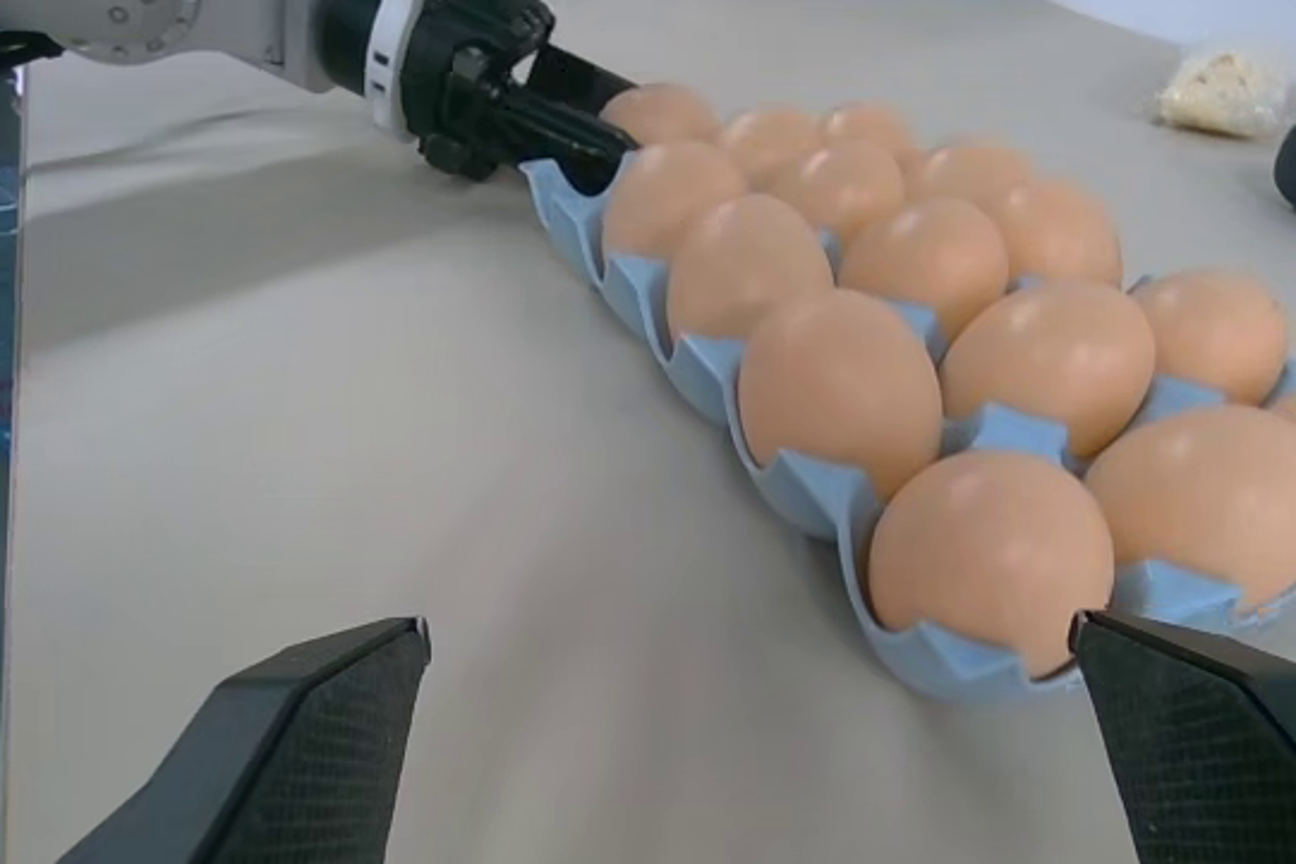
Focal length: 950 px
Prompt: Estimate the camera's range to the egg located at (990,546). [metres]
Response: 0.155 m or so.

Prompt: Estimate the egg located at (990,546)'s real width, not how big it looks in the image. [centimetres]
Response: Close to 4.0 cm.

